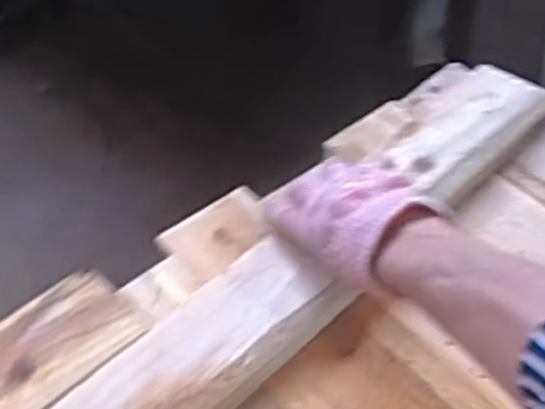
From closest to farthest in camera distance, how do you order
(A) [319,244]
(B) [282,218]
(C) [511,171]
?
(A) [319,244] → (B) [282,218] → (C) [511,171]

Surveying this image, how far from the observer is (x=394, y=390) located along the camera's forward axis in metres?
0.504

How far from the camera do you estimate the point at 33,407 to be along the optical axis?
1.695ft

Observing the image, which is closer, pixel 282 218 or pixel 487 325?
pixel 487 325

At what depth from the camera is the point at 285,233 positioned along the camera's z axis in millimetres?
570

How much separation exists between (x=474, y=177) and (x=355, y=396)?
216mm

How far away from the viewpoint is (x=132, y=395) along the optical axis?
51.1 cm

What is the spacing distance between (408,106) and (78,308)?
0.345 m

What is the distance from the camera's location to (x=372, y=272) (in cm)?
44.3

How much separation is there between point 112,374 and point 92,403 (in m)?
0.023

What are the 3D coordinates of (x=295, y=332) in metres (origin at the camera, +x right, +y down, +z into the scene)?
(0.016, 0.087, 0.527)

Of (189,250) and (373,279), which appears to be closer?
(373,279)

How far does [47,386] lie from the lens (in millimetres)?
524

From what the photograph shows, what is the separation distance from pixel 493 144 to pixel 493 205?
0.051 metres

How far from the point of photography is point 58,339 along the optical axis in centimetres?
54.6

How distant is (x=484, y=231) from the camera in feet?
1.955

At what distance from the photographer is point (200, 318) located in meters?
0.546

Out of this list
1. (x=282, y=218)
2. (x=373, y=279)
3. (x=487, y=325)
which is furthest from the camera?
(x=282, y=218)

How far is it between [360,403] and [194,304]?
0.138 metres

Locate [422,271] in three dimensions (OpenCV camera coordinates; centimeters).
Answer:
(8.0, 3.5, 40.6)

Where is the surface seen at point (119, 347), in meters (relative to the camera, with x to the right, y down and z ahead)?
(-0.102, 0.097, 0.540)

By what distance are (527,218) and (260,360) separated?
24.2 cm

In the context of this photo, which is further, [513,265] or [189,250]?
[189,250]
